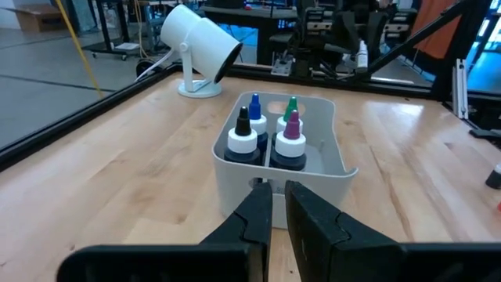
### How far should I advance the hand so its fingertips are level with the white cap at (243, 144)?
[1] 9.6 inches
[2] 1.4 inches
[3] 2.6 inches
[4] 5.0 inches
4

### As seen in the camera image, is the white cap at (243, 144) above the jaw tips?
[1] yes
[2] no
1

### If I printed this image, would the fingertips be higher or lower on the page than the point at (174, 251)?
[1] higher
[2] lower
1

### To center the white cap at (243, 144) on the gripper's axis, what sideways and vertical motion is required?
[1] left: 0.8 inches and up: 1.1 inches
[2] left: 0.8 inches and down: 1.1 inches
2

